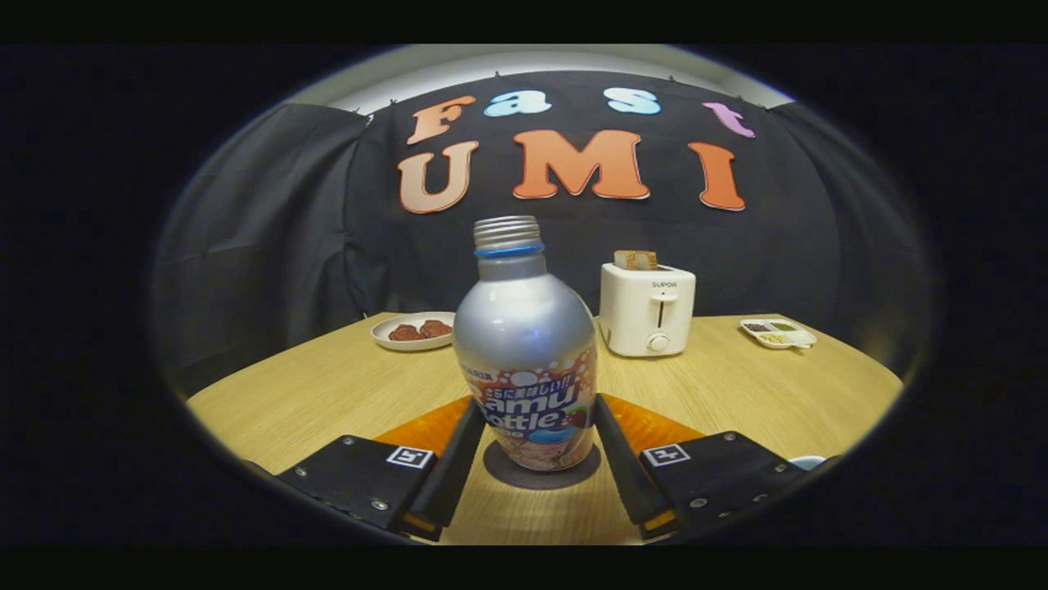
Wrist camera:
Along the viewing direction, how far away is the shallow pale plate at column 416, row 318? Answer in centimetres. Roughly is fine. 65 cm
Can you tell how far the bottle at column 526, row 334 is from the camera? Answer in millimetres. 100 mm
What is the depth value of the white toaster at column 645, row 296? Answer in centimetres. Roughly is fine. 39 cm
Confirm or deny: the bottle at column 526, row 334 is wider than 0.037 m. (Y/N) Y
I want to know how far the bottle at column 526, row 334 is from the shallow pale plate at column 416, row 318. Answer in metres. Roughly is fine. 0.63 m
